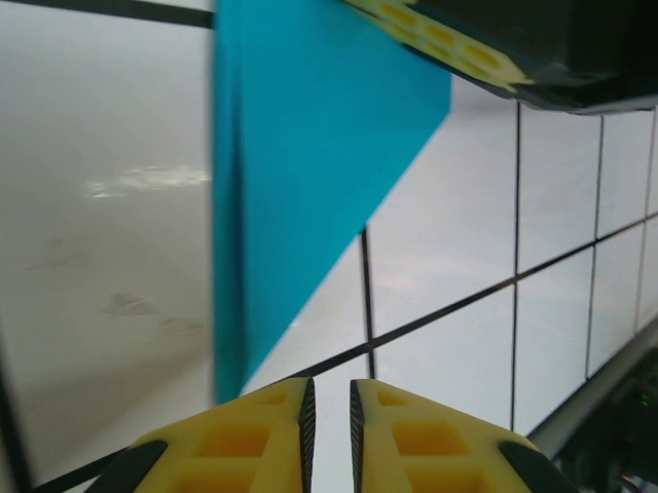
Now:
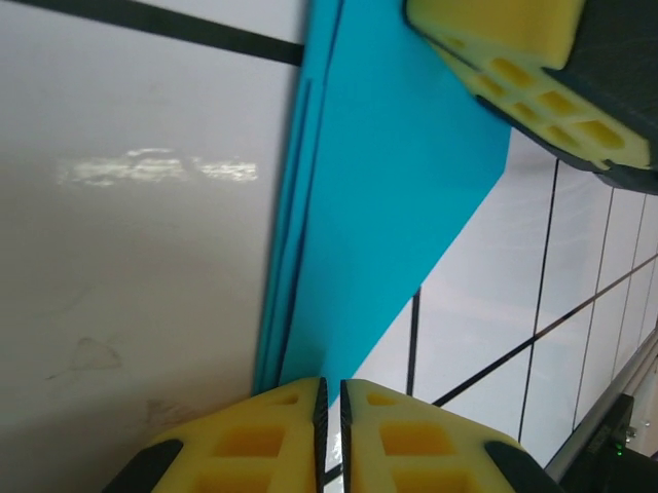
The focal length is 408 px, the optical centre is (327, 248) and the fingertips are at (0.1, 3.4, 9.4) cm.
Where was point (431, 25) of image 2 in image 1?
out of view
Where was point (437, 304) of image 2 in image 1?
[389, 240]
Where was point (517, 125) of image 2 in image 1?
[443, 65]
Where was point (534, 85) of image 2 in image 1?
[417, 22]
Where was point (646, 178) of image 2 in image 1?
[544, 92]
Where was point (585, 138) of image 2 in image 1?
[481, 64]
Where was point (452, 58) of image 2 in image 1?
[360, 11]
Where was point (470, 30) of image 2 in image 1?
out of view
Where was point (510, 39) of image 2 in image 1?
out of view
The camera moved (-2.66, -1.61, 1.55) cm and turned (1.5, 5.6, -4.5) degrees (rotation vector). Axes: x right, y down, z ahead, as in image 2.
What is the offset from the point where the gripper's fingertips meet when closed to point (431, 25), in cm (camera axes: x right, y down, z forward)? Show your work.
Same point in image 1: out of view, so can't triangulate
Depth by eye ≈ 8.8 cm
Right of the camera = (x − centre x) × depth ÷ focal length = (431 − 327) × 8.8 ÷ 408 = 2.2 cm
Down from the camera = (y − centre y) × depth ÷ focal length = (25 − 248) × 8.8 ÷ 408 = -4.8 cm
Offset = (right, down, depth) − fingertips = (2.2, -4.8, 8.8) − (0.1, 3.4, 9.4) = (2.1, -8.2, -0.6) cm
Would the fingertips close on that exact spot? no
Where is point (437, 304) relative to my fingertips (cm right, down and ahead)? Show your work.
Same point in image 1: (389, 240)
Lens distortion: small
Corrected for the turn = (389, 240) rotated by (-1.5, -5.6, 4.5) degrees = (349, 254)
Parallax in x = 349 − 437 = -88 px
Pixels from centre = 349 − 327 = 22 px
Depth = (focal length × move right − pixels from centre × move ahead) ÷ parallax = (408 × (-2.66) − 22 × 1.55) ÷ (-88) = (-1085.28 − 34.1) ÷ (-88) = -1119.38 ÷ (-88) = 12.7 cm
Right of the camera = (x − centre x) × depth ÷ focal length = (437 − 327) × 12.7 ÷ 408 = 3.4 cm
Down from the camera = (y − centre y) × depth ÷ focal length = (304 − 248) × 12.7 ÷ 408 = 1.7 cm
Offset = (right, down, depth) − fingertips = (3.4, 1.7, 12.7) − (0.1, 3.4, 9.4) = (3.3, -1.7, 3.3) cm
Would the fingertips close on that exact spot? no
